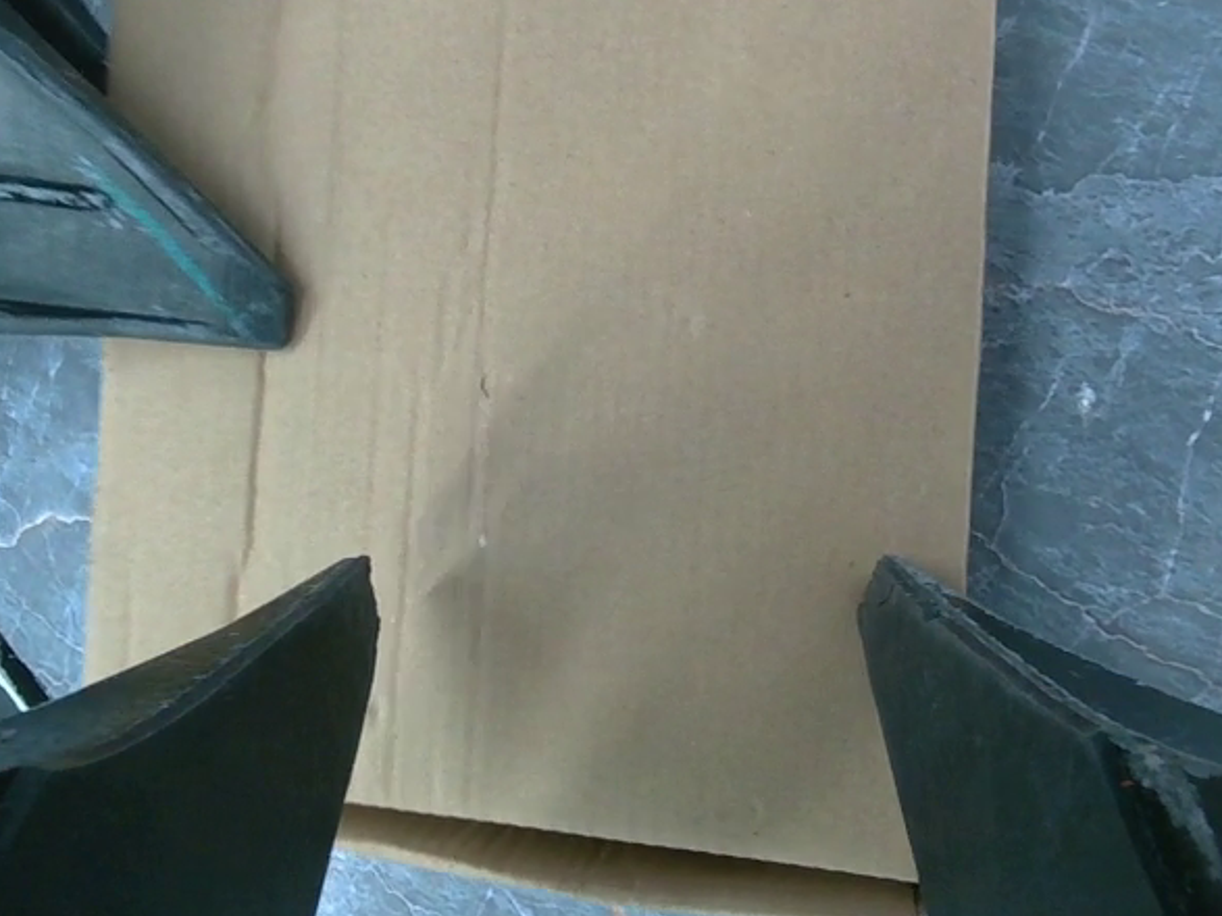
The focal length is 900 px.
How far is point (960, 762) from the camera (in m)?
0.105
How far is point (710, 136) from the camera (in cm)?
16.3
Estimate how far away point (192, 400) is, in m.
0.174
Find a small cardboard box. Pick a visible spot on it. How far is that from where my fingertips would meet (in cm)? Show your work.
Where the fingertips would meet: pixel (616, 576), depth ≈ 15.0 cm
Small cardboard box: pixel (602, 186), depth ≈ 16.8 cm
Ahead = object depth − fingertip depth = 16.8 − 15.0 = 1.8 cm
Right of the fingertips ≈ -0.3 cm
Down from the fingertips ≈ -7.1 cm
Total distance = √(ahead² + right² + down²) = √(1.8² + (-0.3)² + (-7.1)²) = 7.3 cm
